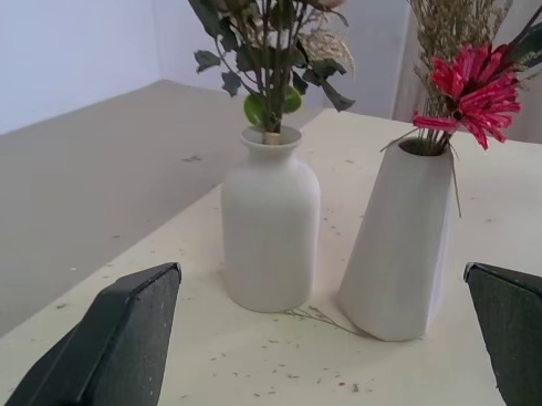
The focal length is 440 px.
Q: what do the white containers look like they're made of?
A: ceramic, by the look of it
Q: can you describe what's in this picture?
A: two white vases holding flowers and greenery stand on a pale surface scattered with small dark bits, with dark gripper fingers at either side.
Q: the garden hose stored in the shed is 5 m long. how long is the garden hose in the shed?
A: the garden hose is 5 m long.
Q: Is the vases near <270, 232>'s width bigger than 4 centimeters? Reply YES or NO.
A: YES
